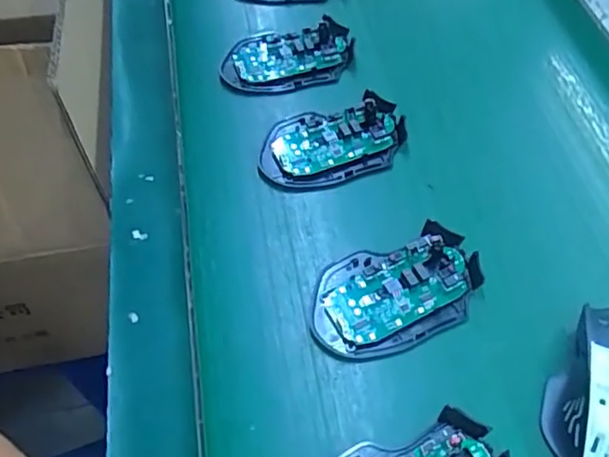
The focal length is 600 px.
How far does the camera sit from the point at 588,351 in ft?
1.10

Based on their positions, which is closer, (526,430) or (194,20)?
(526,430)

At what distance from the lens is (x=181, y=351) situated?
0.39 m

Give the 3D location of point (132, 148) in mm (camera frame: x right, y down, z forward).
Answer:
(-131, -62, 474)

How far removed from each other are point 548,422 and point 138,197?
0.31m

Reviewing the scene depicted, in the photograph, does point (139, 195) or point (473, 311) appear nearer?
point (473, 311)

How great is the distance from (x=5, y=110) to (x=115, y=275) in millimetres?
169

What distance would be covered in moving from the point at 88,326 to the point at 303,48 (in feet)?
1.17

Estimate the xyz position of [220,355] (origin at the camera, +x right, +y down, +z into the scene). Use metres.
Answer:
(-0.052, 0.079, 0.384)

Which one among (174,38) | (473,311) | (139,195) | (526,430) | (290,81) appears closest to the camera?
(526,430)

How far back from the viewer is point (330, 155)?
0.46 m

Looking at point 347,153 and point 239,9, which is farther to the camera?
point 239,9

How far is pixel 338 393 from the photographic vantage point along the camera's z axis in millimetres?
364

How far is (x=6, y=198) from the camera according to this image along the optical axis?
0.51 metres

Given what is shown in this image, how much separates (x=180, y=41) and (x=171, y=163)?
149 mm

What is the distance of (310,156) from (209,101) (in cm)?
11.2

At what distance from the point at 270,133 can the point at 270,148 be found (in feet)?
0.05

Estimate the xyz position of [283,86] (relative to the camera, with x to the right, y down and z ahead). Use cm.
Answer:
(-1.7, -12.0, 50.7)

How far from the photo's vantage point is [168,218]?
1.417 ft

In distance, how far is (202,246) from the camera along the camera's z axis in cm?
42.5

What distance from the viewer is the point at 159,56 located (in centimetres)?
52.7

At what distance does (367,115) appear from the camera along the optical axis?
0.47m

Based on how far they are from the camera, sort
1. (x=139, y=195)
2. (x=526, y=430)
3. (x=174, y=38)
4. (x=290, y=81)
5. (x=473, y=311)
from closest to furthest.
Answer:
(x=526, y=430) < (x=473, y=311) < (x=139, y=195) < (x=290, y=81) < (x=174, y=38)
